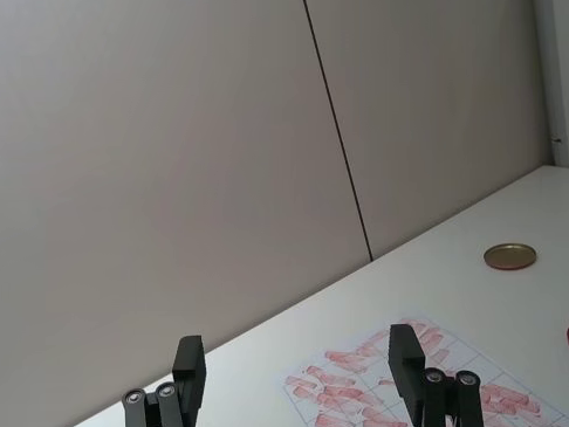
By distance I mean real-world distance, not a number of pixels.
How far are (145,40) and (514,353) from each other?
0.533 m

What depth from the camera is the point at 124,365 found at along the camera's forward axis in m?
0.590

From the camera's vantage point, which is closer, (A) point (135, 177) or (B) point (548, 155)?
(A) point (135, 177)

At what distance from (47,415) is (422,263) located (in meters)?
0.538

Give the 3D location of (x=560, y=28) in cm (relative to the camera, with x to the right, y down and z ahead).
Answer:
(47.4, -31.8, 78.3)

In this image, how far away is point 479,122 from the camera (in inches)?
31.93

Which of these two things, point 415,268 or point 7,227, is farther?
point 415,268

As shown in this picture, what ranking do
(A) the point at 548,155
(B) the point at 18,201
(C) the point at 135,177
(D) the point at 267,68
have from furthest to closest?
(A) the point at 548,155
(D) the point at 267,68
(C) the point at 135,177
(B) the point at 18,201

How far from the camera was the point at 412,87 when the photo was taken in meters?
0.725

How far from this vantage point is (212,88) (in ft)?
1.884

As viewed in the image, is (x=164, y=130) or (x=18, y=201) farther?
(x=164, y=130)

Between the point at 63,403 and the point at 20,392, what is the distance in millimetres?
52

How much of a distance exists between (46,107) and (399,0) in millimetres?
518

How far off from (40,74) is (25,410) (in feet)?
1.275

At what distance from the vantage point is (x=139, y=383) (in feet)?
1.975

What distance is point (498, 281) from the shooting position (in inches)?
24.08

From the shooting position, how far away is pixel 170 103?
0.553m

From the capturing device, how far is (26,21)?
0.466 meters

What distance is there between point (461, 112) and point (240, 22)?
0.423 m

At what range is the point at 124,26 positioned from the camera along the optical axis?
51.2 centimetres

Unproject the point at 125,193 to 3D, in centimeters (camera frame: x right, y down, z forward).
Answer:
(-19.1, -2.4, 54.9)

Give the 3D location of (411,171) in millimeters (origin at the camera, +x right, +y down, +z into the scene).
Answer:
(207, -69, 757)

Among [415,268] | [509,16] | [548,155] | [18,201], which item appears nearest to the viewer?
[18,201]
